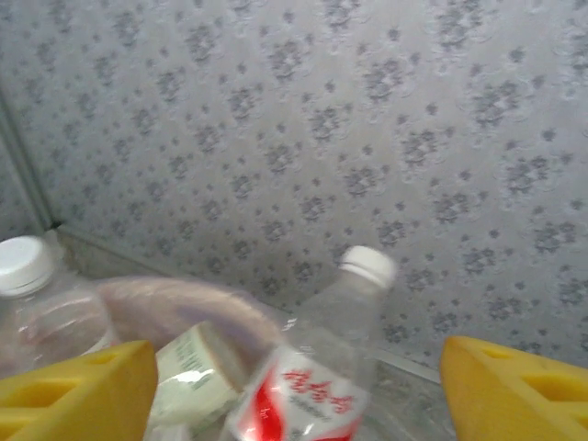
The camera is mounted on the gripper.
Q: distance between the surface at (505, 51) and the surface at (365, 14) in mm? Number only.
139
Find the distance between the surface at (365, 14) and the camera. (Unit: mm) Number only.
360
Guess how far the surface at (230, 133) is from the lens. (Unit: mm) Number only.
503
